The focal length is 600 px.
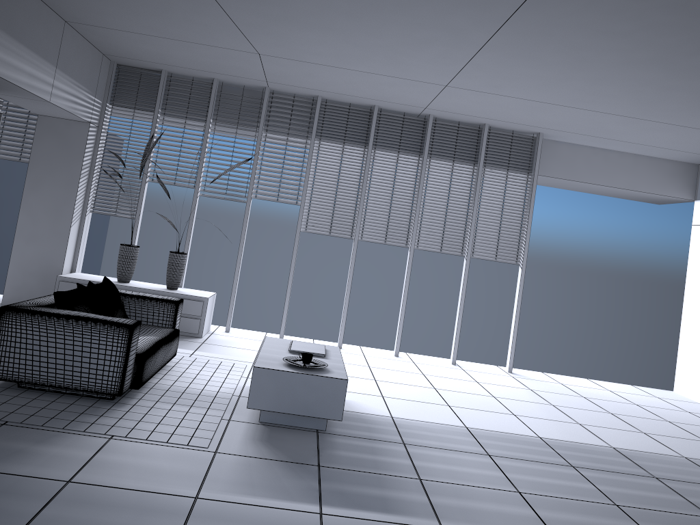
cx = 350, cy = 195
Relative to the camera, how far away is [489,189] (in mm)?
7751

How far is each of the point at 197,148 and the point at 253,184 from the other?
857mm

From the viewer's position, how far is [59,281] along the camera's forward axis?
664 centimetres

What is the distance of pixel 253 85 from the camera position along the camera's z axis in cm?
753

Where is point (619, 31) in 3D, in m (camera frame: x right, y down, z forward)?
(1.89, -1.15, 4.21)

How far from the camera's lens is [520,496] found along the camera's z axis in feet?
11.6

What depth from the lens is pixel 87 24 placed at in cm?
604

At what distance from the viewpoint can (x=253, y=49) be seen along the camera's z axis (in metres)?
6.01

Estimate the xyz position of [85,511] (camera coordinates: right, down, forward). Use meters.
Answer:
(-1.14, 1.36, 2.60)

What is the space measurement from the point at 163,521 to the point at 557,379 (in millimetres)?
6085

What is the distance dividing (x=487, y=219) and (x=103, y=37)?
500 centimetres

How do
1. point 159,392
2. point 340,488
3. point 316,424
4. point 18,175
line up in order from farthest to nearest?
point 18,175
point 159,392
point 316,424
point 340,488

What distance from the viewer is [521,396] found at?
6226mm

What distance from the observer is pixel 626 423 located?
5.76 meters

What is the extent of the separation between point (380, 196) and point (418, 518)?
490cm

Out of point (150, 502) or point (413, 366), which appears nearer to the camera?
point (150, 502)

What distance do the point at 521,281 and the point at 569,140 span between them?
6.46ft

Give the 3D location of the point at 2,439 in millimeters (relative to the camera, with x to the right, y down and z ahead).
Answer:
(-1849, 1300, 3205)

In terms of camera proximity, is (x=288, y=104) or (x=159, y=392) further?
(x=288, y=104)

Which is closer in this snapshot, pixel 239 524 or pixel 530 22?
pixel 239 524

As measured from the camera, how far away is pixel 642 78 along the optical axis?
5119mm

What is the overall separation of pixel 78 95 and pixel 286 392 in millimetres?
4352

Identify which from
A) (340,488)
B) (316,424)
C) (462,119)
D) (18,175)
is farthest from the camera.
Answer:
(18,175)
